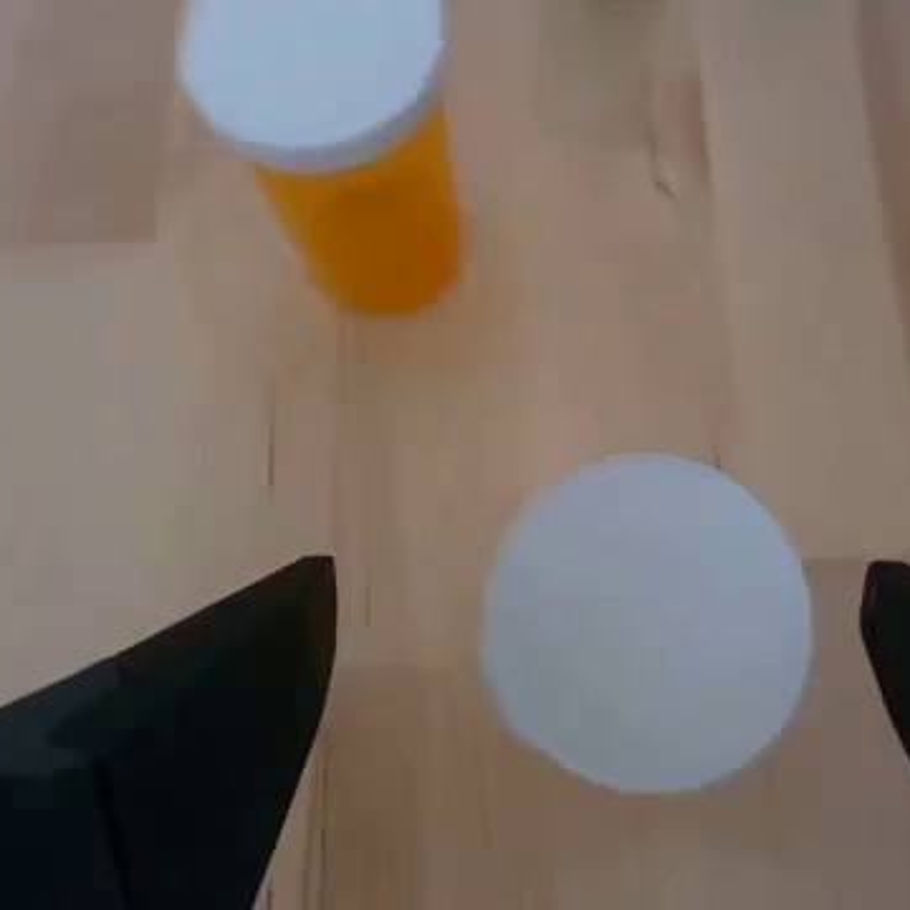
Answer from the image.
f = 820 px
The camera is separated from the orange bottle by 13.4 centimeters.
Between the plain white cap and the counter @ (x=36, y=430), the lens is nearest to the plain white cap.
For the plain white cap, the width is 4.3 centimeters.
